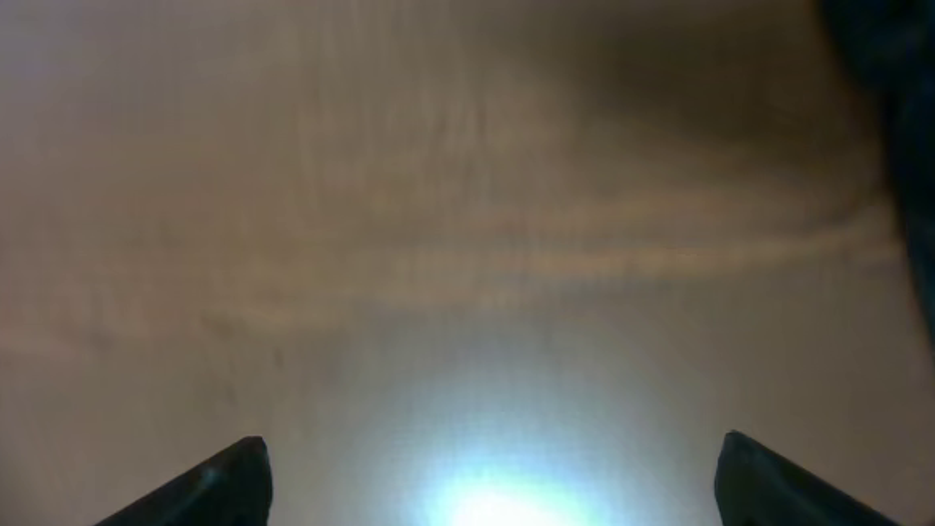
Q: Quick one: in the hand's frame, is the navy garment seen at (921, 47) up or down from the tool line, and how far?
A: 73 millimeters up.
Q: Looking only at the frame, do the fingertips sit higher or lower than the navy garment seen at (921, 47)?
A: Lower.
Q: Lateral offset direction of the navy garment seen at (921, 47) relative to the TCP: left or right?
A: Right.
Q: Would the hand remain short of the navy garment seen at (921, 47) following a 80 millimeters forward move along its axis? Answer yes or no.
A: Yes.
